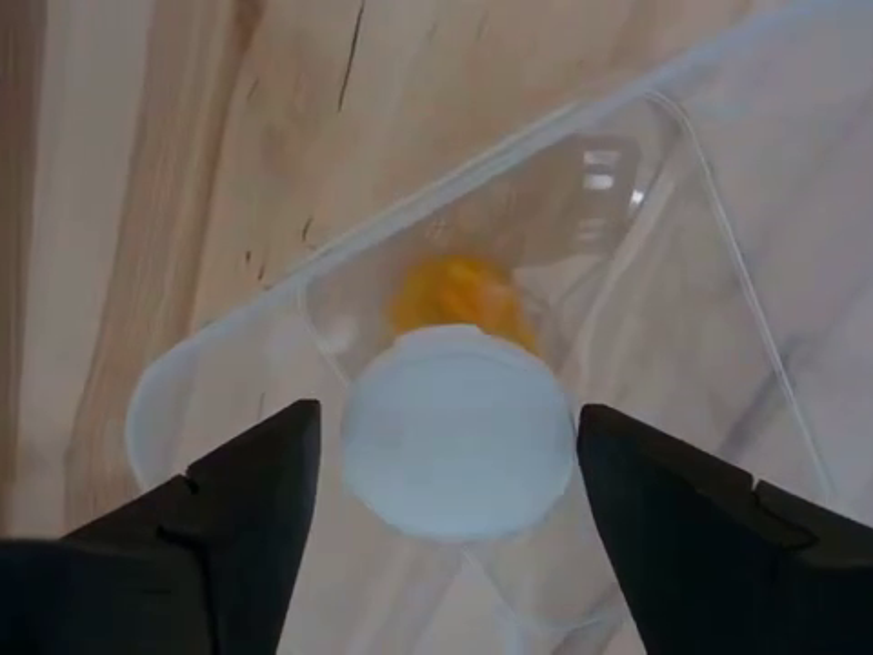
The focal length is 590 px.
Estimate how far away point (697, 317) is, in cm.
16.6
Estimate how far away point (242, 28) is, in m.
0.139
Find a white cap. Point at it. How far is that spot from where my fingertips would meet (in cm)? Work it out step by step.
Where the fingertips would meet: at (463, 437), depth ≈ 11.0 cm
White cap: at (457, 437), depth ≈ 9.8 cm
Forward = object depth - fingertip depth = 9.8 - 11.0 = -1.2 cm
Right of the fingertips ≈ -0.2 cm
Down from the fingertips ≈ -0.2 cm
Straight-line distance = √(forward² + right² + down²) = √((-1.2)² + (-0.2)² + (-0.2)²) = 1.2 cm
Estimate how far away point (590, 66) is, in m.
0.140
